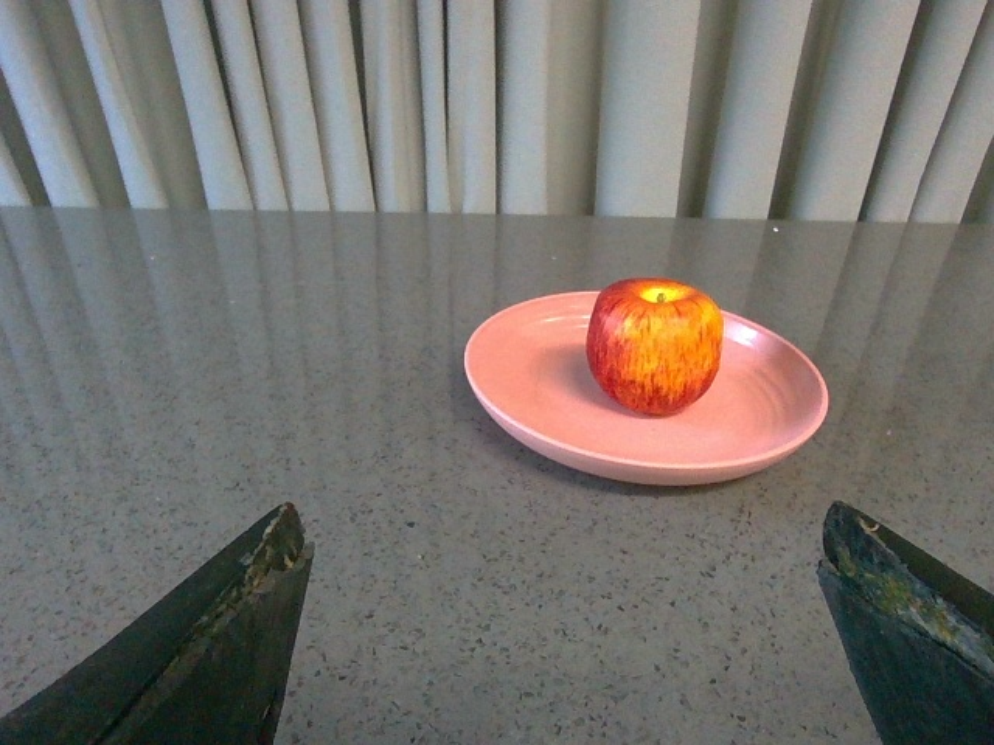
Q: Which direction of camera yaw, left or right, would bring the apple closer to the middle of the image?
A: right
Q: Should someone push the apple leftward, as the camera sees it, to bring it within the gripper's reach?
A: yes
